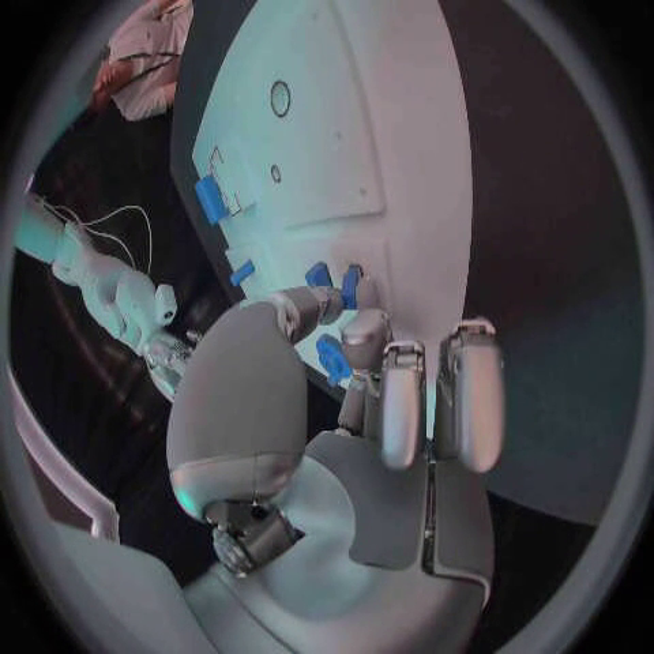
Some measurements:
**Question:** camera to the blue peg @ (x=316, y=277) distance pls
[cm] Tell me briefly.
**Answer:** Along the camera's viewing axis, the blue peg @ (x=316, y=277) is 15.4 cm out.

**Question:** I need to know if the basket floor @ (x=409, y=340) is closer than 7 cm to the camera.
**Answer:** This photo doesn't show any basket floor.

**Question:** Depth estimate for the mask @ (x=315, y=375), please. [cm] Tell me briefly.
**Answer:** I'd need a view that shows the mask, and this one doesn't.

